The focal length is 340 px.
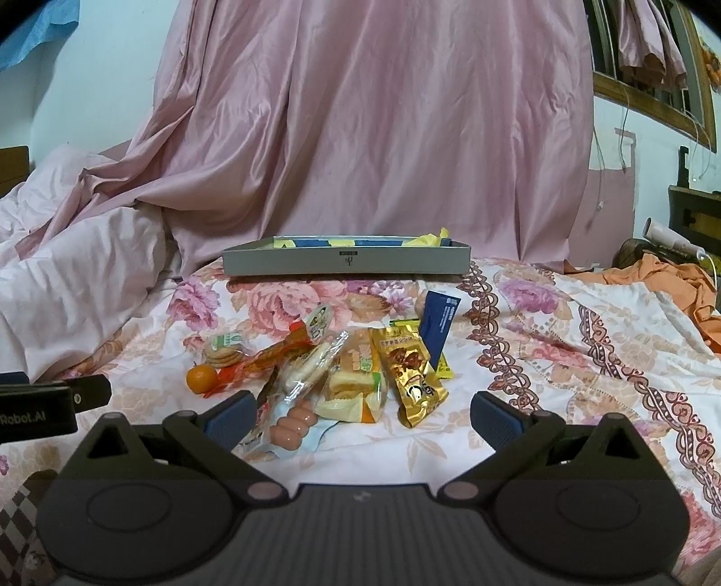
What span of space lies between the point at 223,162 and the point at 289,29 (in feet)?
1.206

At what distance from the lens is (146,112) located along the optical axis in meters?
0.675

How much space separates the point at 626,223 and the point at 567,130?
1.293ft

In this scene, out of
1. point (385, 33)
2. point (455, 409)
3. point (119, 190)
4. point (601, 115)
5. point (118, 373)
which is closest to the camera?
point (455, 409)

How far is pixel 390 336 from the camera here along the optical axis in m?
0.339

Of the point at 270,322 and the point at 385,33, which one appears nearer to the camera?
the point at 270,322

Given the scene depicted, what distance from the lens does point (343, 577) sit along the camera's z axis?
0.036 metres

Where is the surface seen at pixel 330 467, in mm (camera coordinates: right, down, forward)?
(-26, 119, 239)

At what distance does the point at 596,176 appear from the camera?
70.4 cm

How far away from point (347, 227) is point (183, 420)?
67.2 centimetres

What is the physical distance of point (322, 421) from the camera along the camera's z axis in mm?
287

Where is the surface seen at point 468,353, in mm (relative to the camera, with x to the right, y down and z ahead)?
(127, 48, 390)

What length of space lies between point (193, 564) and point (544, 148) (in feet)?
2.764

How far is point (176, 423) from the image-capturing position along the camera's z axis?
0.077m

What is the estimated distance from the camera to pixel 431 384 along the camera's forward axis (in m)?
0.327

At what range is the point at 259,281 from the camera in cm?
45.5

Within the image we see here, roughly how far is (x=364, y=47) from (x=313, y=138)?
267mm

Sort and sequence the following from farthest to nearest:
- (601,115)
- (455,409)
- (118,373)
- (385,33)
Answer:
(601,115) → (385,33) → (118,373) → (455,409)

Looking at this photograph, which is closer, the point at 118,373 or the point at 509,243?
the point at 118,373

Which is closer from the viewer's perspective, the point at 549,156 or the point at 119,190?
the point at 119,190

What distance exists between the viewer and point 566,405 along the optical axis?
0.290 m

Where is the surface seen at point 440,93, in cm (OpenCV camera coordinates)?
(15.8, -45.5, 57.2)

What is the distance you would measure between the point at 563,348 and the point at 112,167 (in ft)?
2.673
